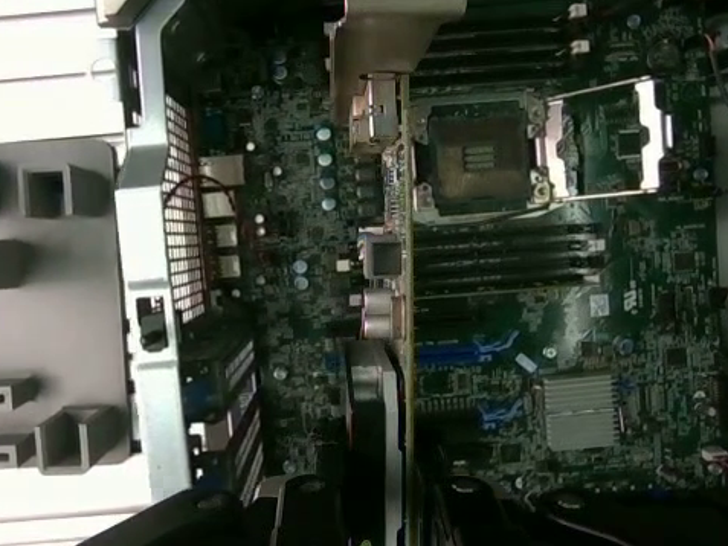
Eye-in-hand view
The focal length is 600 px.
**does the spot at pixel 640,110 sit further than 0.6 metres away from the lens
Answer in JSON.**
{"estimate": false}

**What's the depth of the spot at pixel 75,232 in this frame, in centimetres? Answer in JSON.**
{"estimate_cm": 37.2}

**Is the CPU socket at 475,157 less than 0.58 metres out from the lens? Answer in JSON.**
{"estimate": true}

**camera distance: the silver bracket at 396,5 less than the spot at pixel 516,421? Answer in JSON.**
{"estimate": true}

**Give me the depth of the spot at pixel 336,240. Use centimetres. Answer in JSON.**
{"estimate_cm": 36.1}

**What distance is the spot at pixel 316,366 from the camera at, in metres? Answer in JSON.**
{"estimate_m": 0.367}

